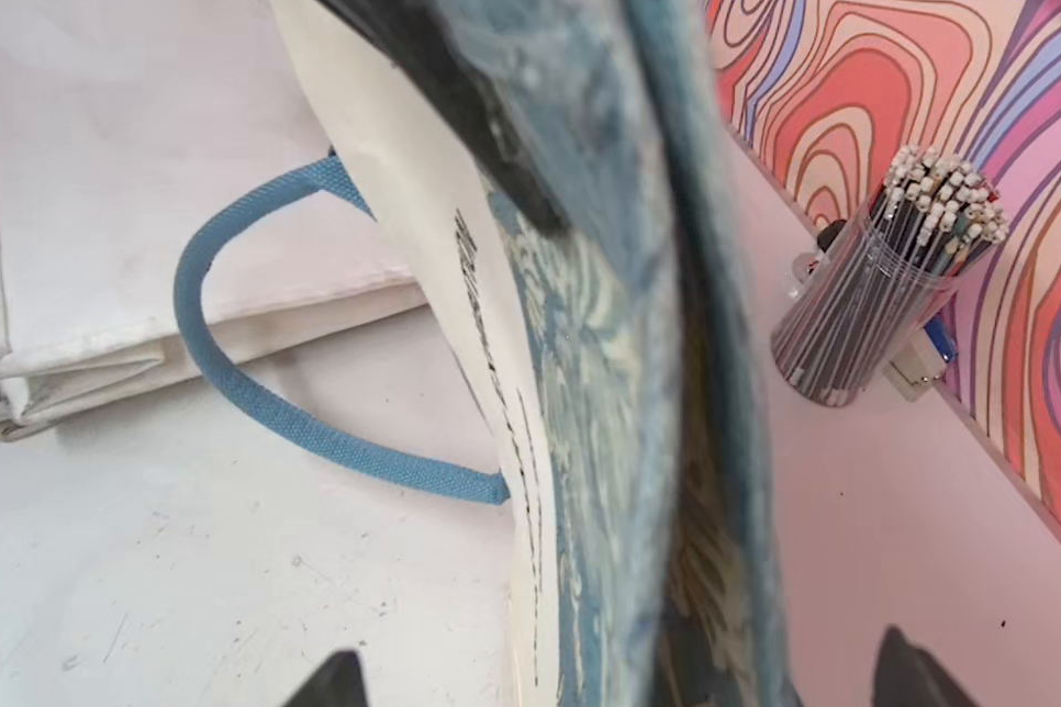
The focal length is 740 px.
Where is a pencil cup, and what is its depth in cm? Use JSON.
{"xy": [871, 295], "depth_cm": 50.8}
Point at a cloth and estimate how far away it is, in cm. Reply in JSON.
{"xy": [116, 86], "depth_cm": 48.8}
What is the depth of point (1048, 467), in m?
0.604
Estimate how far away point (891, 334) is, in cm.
52.4
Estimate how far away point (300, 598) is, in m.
0.389
